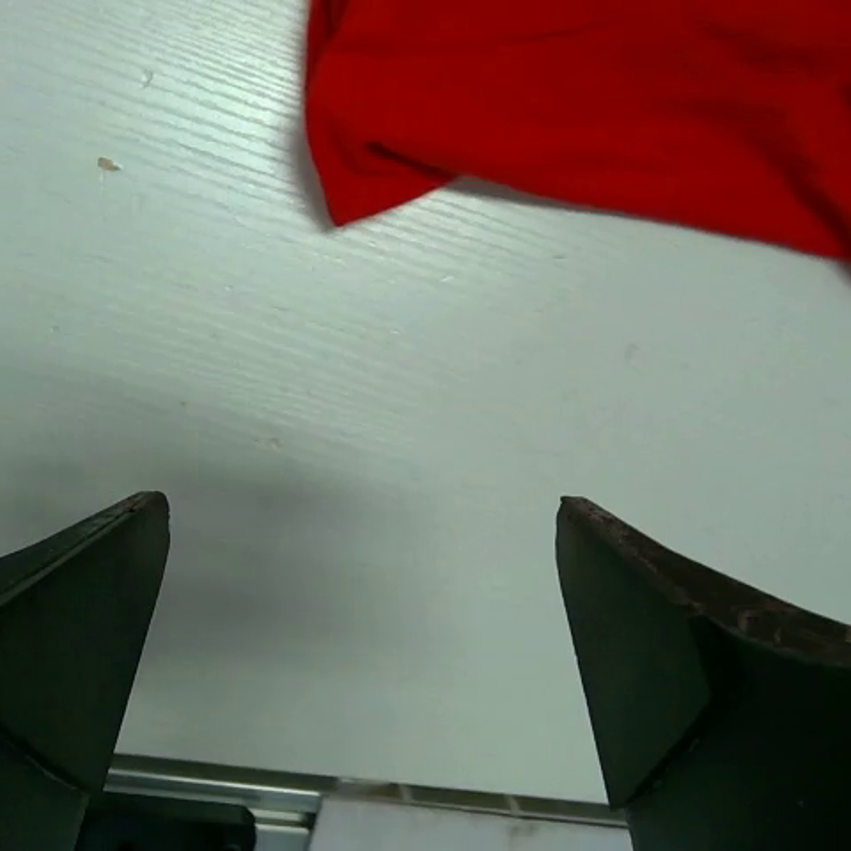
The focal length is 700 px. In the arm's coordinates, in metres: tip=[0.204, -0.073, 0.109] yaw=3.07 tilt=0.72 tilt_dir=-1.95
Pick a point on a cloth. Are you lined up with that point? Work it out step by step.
Cloth: at (789, 123)
Where the gripper would land if lowered straight down: (296, 419)
Error right in the picture ≈ 0.187 m
Error up in the picture ≈ 0.107 m
Picture right, in the arm's axes = (cos(yaw), sin(yaw)) = (cos(3.07), sin(3.07)) = (-0.997, 0.072)
Picture up, in the arm's axes = (-sin(yaw), cos(yaw)) = (-0.072, -0.997)
Move = error right × picture right + error up × picture up = 0.187 × (-0.997, 0.072) + 0.107 × (-0.072, -0.997) = (-0.194, -0.093) m
New position = tip + move = (0.204, -0.073) + (-0.194, -0.093) = (0.010, -0.166) m
Length of the move = √((-0.194)² + (-0.093)²) = 0.215 m
Lined up (within 0.02 m)? 0.215 ≥ 0.02, so no
